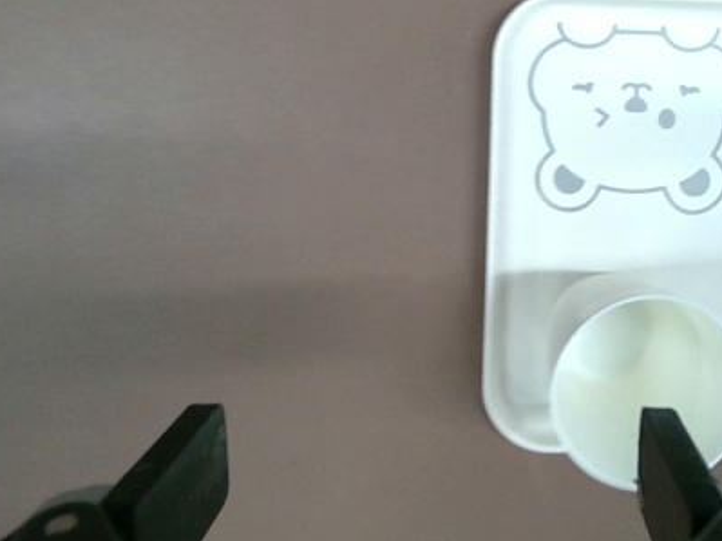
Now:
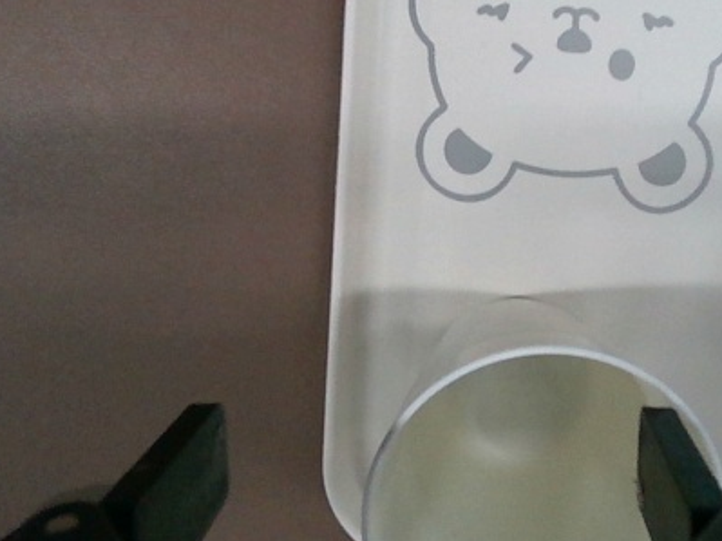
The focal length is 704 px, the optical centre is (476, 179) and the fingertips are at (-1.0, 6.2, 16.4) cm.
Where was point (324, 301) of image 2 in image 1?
[481, 280]
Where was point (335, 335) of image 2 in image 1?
[490, 302]
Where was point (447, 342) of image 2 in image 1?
[562, 305]
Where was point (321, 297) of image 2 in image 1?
[477, 278]
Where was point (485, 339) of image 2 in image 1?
[590, 303]
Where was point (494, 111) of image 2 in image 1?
[586, 152]
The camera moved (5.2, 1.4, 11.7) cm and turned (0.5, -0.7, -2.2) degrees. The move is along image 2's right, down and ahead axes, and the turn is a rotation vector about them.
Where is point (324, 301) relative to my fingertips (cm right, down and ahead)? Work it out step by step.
Match in image 1: (481, 280)
Lens distortion: small
Without the rotation = (481, 280) rotated by (-0.5, 0.7, 2.2) degrees = (486, 287)
Parallax in x = 486 - 324 = 162 px
Pixels from centre = 486 - 476 = 10 px
Depth = (focal length × move right - pixels from centre × move ahead) / parallax = (704 × 5.2 - 10 × 11.7) / 162 = (3660.8 - 117) / 162 = 3543.8 / 162 = 21.9 cm
Right of the camera = (x - centre x) × depth / focal length = (324 - 476) × 21.9 / 704 = -4.7 cm
Down from the camera = (y - centre y) × depth / focal length = (301 - 179) × 21.9 / 704 = 3.8 cm
Offset = (right, down, depth) - fingertips = (-4.7, 3.8, 21.9) - (-1.0, 6.2, 16.4) = (-3.7, -2.4, 5.5) cm
Is that point where the fingertips would close? no
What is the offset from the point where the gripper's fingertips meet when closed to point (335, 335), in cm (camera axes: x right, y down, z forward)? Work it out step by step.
Match in image 1: (490, 302)
Lens distortion: small
Without the rotation = (490, 302) rotated by (-0.5, 0.7, 2.2) degrees = (494, 309)
Parallax in x = 494 - 335 = 159 px
Pixels from centre = 494 - 476 = 18 px
Depth = (focal length × move right - pixels from centre × move ahead) / parallax = (704 × 5.2 - 18 × 11.7) / 159 = (3660.8 - 210.6) / 159 = 3450.2 / 159 = 21.7 cm
Right of the camera = (x - centre x) × depth / focal length = (335 - 476) × 21.7 / 704 = -4.3 cm
Down from the camera = (y - centre y) × depth / focal length = (335 - 179) × 21.7 / 704 = 4.8 cm
Offset = (right, down, depth) - fingertips = (-4.3, 4.8, 21.7) - (-1.0, 6.2, 16.4) = (-3.3, -1.4, 5.3) cm
Is that point where the fingertips would close? no
